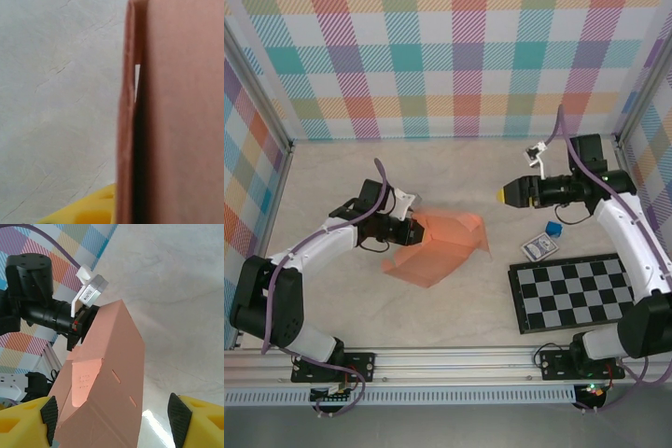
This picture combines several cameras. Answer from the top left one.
> What depth would a depth sensor at the camera report for the spot at x=67, y=156? [centimetres] Answer in a sentence.
The range from the camera to the spot at x=67, y=156 is 19.2 cm.
> checking depth order, the spot at x=96, y=221 or the spot at x=61, y=158 nearer the camera? Answer in a sentence.
Comparing the spot at x=96, y=221 and the spot at x=61, y=158, the smaller distance from the camera belongs to the spot at x=96, y=221.
> 8 cm — is the spot at x=6, y=78 closer than that to the camera?
No.
> What's the straight distance from the spot at x=97, y=23 over to the spot at x=67, y=156? [centimetres] Answer in a sentence.
In the real scene, the spot at x=97, y=23 and the spot at x=67, y=156 are separated by 11.8 cm, point to point.
> Along the viewing direction, how far away is the spot at x=97, y=23? [centimetres] Answer in a sentence.
The camera is separated from the spot at x=97, y=23 by 21.5 cm.
> what is distance between the spot at x=6, y=78 and the spot at x=2, y=192
[centimetres] Answer in a sentence.
The straight-line distance between the spot at x=6, y=78 and the spot at x=2, y=192 is 8.0 cm.
